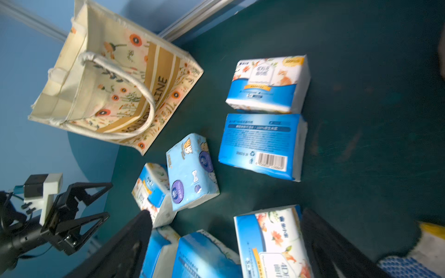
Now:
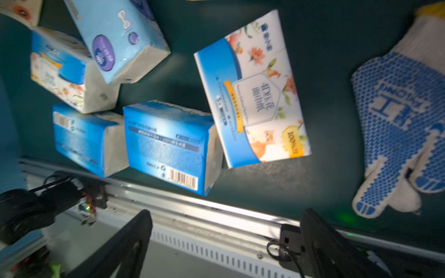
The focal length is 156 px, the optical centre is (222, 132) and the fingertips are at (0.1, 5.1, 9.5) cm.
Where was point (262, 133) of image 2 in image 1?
out of view
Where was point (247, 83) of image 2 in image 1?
[270, 258]
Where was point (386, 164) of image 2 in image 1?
out of view
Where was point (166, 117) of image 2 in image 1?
[207, 260]
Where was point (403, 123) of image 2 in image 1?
out of view
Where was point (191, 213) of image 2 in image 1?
out of view
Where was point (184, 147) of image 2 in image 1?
out of view
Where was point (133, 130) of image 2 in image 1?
[181, 261]
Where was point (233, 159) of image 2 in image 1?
out of view
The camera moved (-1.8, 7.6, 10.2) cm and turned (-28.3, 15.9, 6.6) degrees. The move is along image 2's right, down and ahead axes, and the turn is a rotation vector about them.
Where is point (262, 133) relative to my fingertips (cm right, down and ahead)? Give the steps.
Match in image 1: out of view, so can't triangulate
Depth by eye ≈ 16.1 cm
Right of the camera = (x - centre x) · depth / focal length = (262 - 222) · 16.1 / 156 = 4.1 cm
Down from the camera = (y - centre y) · depth / focal length = (133 - 132) · 16.1 / 156 = 0.1 cm
From the fingertips = (right, down, depth) - fingertips = (4.1, 0.1, 16.1) - (0.1, 5.1, 9.5) = (4.0, -5.0, 6.6) cm
If I closed now, would that point be between the fingertips? no
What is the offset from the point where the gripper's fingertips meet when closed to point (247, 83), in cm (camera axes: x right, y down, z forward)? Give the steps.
Match in image 1: (270, 258)
Lens distortion: small, but non-square pixels can throw off triangulation
Depth by eye ≈ 15.6 cm
Right of the camera ≈ 2.5 cm
Down from the camera ≈ -4.5 cm
From the fingertips = (right, down, depth) - fingertips = (2.5, -4.5, 15.6) - (0.1, 5.1, 9.5) = (2.4, -9.6, 6.1) cm
If I closed now, would that point be between the fingertips? no
